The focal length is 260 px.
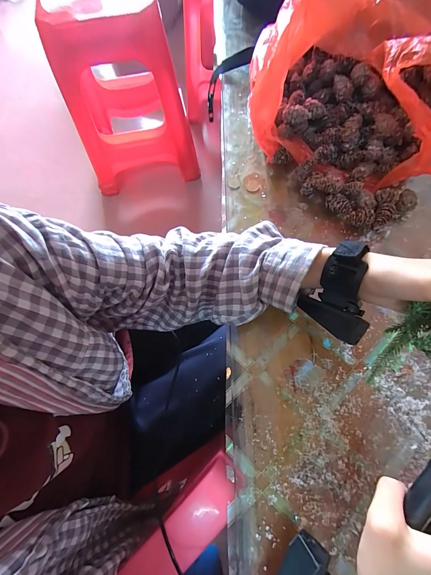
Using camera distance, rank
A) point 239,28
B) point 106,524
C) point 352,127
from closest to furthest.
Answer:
point 106,524 → point 352,127 → point 239,28

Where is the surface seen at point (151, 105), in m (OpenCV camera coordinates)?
(-0.258, -0.716, 1.111)

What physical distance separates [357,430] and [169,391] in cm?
24.8

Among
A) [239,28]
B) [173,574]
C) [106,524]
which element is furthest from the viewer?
[239,28]

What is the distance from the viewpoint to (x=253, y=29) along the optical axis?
0.569 meters

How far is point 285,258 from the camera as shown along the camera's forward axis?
0.832 feet

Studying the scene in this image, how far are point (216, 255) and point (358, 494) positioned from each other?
0.914ft

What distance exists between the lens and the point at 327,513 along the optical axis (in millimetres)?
230

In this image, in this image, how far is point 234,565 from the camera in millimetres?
225

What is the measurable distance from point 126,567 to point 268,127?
1.898ft

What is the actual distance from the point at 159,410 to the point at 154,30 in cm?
95.7

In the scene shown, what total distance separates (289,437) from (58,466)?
0.726 feet

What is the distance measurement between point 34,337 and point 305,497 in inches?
11.54

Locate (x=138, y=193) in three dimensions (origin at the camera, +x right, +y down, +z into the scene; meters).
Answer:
(-0.347, -0.410, 1.211)

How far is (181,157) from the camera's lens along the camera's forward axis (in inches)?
41.72

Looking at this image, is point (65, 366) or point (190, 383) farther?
point (190, 383)

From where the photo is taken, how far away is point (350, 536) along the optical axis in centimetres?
22.1

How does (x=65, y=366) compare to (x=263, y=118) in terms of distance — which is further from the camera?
(x=263, y=118)

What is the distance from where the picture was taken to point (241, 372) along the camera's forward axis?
0.974 ft

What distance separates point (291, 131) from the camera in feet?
1.282

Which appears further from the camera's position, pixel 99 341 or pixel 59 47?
pixel 59 47

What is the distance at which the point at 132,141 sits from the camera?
93.8 cm

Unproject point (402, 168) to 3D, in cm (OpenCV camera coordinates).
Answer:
(24.3, -15.0, 34.9)
